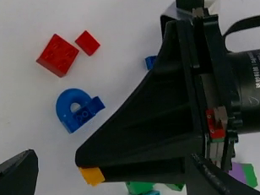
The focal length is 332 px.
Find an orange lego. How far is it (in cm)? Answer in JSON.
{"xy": [92, 175], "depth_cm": 21.2}
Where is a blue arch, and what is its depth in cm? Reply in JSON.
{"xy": [77, 108], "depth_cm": 35.6}
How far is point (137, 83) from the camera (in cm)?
40.4
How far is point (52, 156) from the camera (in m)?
0.346
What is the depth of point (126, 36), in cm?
40.4
